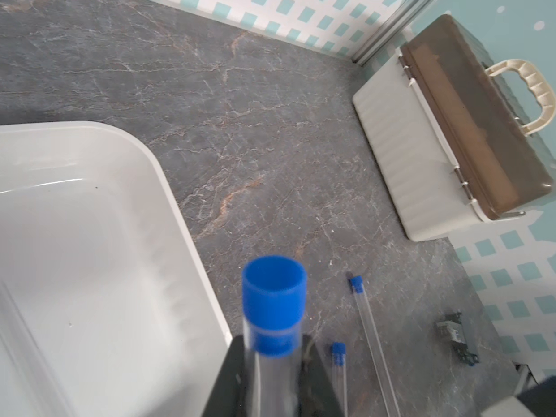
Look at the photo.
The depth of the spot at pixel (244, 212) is 35.8 cm.
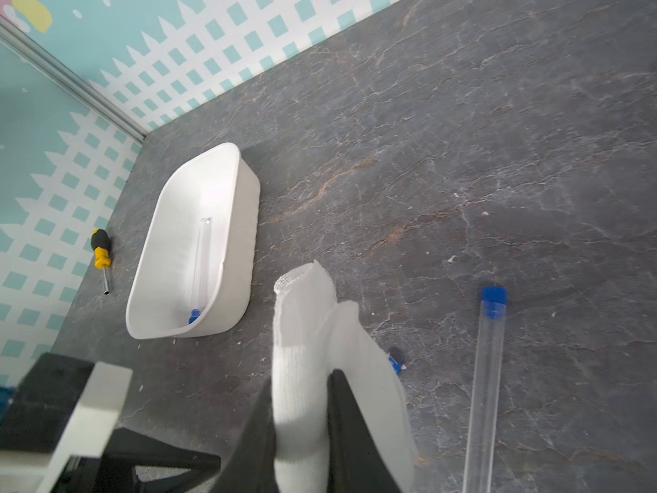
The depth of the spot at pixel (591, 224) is 22.3 cm.
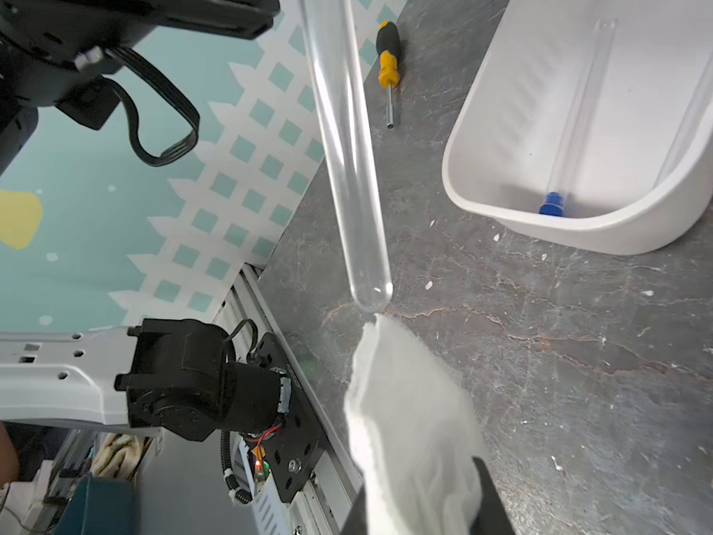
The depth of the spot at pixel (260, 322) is 58.8 cm.
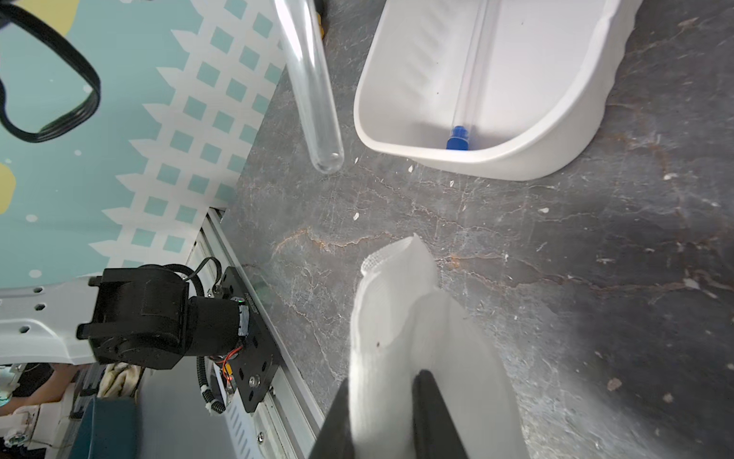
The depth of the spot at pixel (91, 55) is 48.6 cm.
